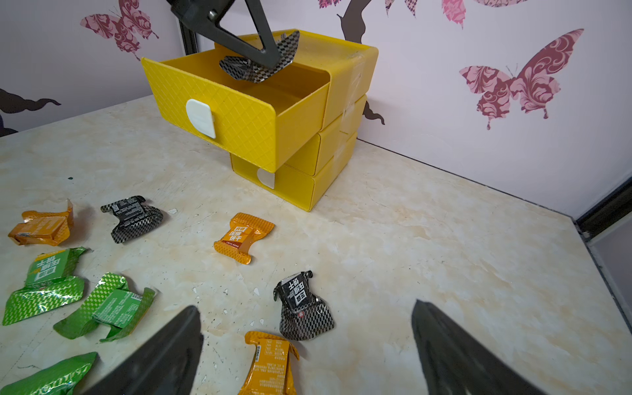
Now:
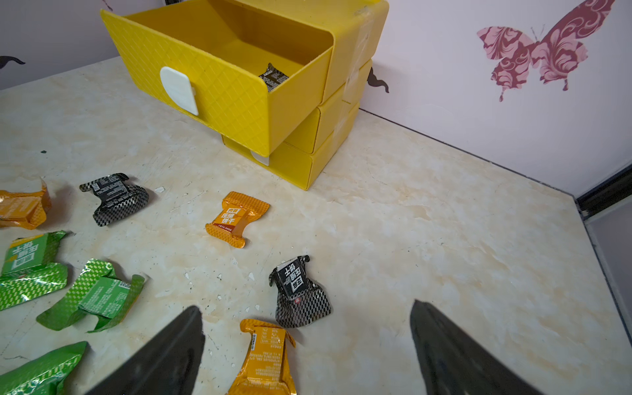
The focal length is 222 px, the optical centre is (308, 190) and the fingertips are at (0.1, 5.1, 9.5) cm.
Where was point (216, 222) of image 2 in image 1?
[224, 239]
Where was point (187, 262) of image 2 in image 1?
[195, 278]
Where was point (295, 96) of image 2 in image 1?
[298, 121]
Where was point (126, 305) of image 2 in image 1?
[137, 317]
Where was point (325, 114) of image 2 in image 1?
[325, 140]
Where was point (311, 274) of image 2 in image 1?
[314, 289]
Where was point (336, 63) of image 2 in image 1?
[333, 96]
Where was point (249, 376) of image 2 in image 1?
[253, 388]
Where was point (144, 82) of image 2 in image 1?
[170, 113]
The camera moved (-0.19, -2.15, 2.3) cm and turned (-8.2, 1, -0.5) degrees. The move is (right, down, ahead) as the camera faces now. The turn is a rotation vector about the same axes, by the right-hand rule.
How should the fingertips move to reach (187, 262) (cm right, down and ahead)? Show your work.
Same point in image 1: (195, 278)
Lens distortion: small, but non-square pixels can throw off triangulation
Estimated depth: about 28.5 cm
Right of the camera: about -15.6 cm
Down from the camera: about 8.8 cm
Offset = (right, down, depth) - fingertips = (-15.6, 8.8, 28.5) - (0.1, 5.1, 9.5) = (-15.7, 3.7, 19.0) cm
Would closing now pinch that exact spot? no
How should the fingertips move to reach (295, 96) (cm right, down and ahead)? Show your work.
Same point in image 1: (298, 121)
Lens distortion: small
Corrected for the turn = (298, 121) rotated by (8.2, -1, 0.5) degrees = (294, 84)
Disparity in y = 84 - 96 = -12 px
Pixels from centre = 84 - 190 = -106 px
Depth = (focal length * move down - pixels from centre * move ahead) / disparity = (222 * (-2.15) - (-106) * 2.3) / (-12) = (-477.3 - (-243.8)) / (-12) = -233.5 / (-12) = 19.5 cm
Right of the camera: about -1.1 cm
Down from the camera: about -7.6 cm
Offset = (right, down, depth) - fingertips = (-1.1, -7.6, 19.5) - (0.1, 5.1, 9.5) = (-1.2, -12.7, 10.0) cm
Would closing now pinch that exact spot? no
